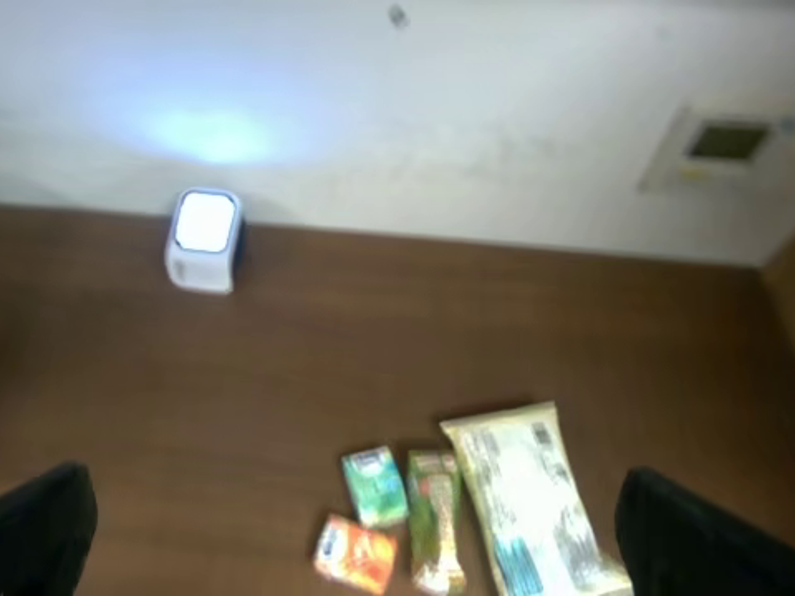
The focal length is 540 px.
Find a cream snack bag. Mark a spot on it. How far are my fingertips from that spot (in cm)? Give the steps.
Where the fingertips would meet: pixel (351, 493), depth ≈ 9.5 cm
Cream snack bag: pixel (547, 560), depth ≈ 52.2 cm
Ahead = object depth − fingertip depth = 52.2 − 9.5 = 42.7 cm
Right of the fingertips ≈ 19.0 cm
Down from the fingertips ≈ 22.4 cm
Total distance = √(ahead² + right² + down²) = √(42.7² + 19.0² + 22.4²) = 51.8 cm
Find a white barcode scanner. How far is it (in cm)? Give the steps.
Position in the image: (209, 216)
Edge pixels: (196, 291), (211, 189)
Apparent span = √((211 − 196)² + (291 − 189)²) = 103 px
Physical span ≈ 14.5 cm
Depth = focal length × physical span ÷ apparent span = 540 × 14.5 ÷ 103 = 76.0 cm
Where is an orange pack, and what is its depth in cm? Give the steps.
Position in the image: (355, 548)
Edge pixels: (318, 541), (392, 570)
Apparent span = √((392 − 318)² + (570 − 541)²) = 79 px
Physical span ≈ 7.9 cm
Depth = focal length × physical span ÷ apparent span = 540 × 7.9 ÷ 79 = 54.0 cm
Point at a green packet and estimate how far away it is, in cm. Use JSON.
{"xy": [433, 474], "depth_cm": 56.6}
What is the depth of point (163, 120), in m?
0.719
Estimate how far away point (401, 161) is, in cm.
73.4
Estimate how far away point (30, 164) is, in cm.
80.7
